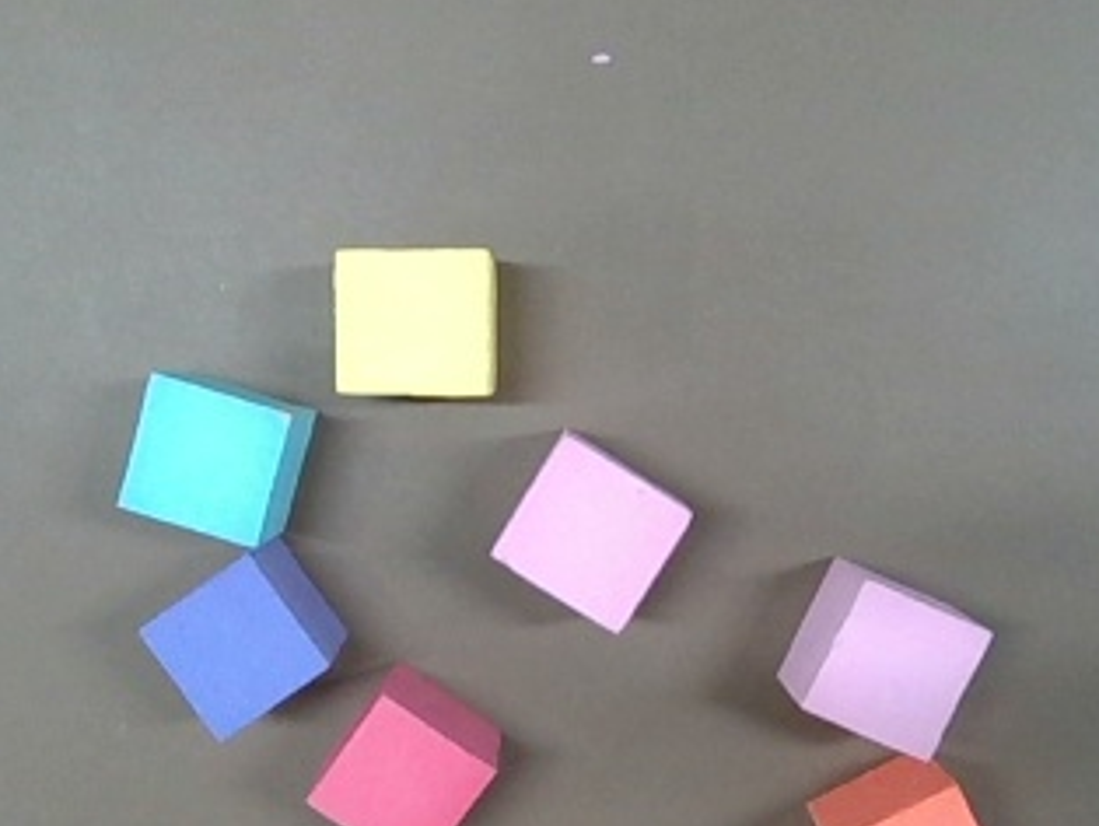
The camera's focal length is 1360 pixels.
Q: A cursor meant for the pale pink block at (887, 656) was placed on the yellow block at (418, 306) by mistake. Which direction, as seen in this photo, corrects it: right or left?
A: right
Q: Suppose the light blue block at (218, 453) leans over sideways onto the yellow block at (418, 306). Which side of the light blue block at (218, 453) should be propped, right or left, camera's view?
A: right
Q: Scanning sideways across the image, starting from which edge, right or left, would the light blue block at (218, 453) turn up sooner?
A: left
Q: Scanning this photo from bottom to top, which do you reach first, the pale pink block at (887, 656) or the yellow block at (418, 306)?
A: the pale pink block
